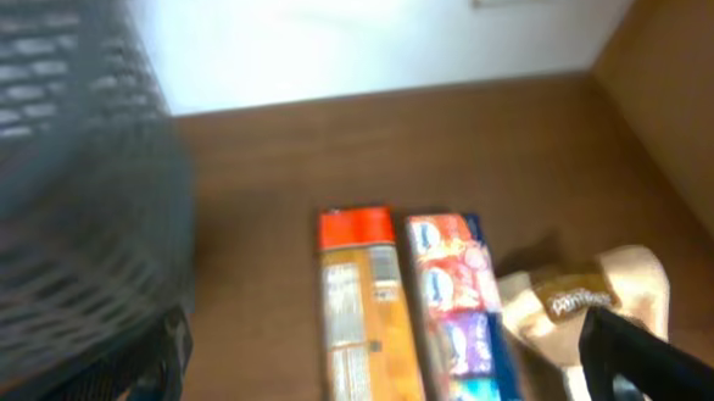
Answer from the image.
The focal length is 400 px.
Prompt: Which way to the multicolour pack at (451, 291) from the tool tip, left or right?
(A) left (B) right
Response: (B) right

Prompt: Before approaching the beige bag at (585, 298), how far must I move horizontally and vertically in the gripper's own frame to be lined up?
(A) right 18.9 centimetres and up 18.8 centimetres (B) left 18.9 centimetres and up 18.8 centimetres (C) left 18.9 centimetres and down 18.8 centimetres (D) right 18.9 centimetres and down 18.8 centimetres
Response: (D) right 18.9 centimetres and down 18.8 centimetres

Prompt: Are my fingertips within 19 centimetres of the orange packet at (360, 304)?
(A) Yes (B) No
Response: (B) No

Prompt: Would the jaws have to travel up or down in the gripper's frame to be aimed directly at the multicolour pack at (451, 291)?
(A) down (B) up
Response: (A) down

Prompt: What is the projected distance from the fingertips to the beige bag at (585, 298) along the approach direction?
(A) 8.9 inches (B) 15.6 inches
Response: (A) 8.9 inches

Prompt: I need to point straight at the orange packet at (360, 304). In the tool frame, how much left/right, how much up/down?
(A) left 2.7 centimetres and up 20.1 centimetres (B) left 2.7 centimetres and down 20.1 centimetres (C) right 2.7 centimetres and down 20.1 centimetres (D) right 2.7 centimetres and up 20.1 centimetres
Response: (B) left 2.7 centimetres and down 20.1 centimetres

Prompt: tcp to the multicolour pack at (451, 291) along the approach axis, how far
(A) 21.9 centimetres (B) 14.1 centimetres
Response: (A) 21.9 centimetres

